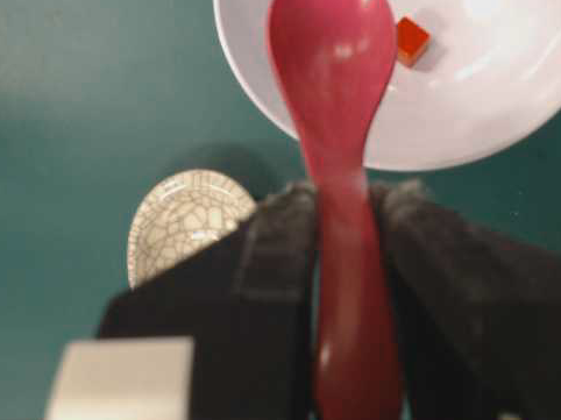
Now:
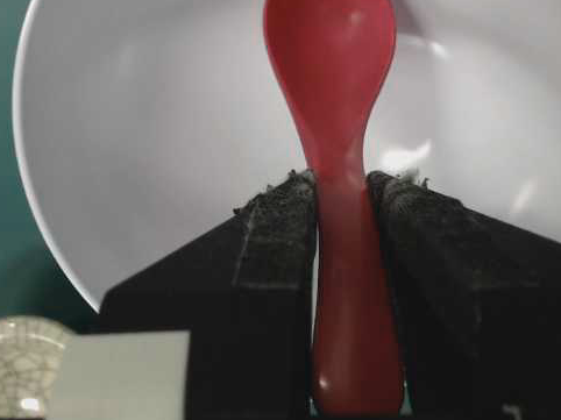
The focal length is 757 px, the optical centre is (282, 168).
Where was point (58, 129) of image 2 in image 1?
[241, 5]
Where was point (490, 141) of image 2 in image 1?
[549, 19]
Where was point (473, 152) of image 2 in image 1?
[537, 32]
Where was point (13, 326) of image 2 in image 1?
[191, 177]
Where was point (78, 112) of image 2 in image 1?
[253, 1]
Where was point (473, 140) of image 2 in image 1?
[536, 24]
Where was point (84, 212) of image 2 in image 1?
[256, 60]
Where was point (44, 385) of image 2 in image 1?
[206, 243]
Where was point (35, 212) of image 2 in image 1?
[227, 47]
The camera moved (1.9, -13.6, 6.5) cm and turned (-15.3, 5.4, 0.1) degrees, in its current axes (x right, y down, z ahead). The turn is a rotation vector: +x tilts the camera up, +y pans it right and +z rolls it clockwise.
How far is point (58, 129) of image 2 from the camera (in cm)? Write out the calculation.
Match in image 1: (241, 5)
Lens distortion: small
Corrected for the turn = (241, 5) rotated by (15.3, -5.4, -0.1) degrees = (160, -228)
Disparity in y = -228 − 129 = -357 px
Pixels from centre = -228 − 168 = -396 px
Depth = (focal length × move down − pixels from centre × move ahead) / disparity = (757 × (-13.6) − (-396) × 6.5) / (-357) = (-10295.2 − (-2574)) / (-357) = -7721.2 / (-357) = 21.6 cm
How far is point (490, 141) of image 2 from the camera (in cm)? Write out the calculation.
Match in image 1: (549, 19)
Lens distortion: small
Corrected for the turn = (549, 19) rotated by (15.3, -5.4, -0.1) degrees = (491, -201)
Disparity in y = -201 − 141 = -342 px
Pixels from centre = -201 − 168 = -369 px
Depth = (focal length × move down − pixels from centre × move ahead) / disparity = (757 × (-13.6) − (-369) × 6.5) / (-342) = (-10295.2 − (-2398.5)) / (-342) = -7896.7 / (-342) = 23.1 cm
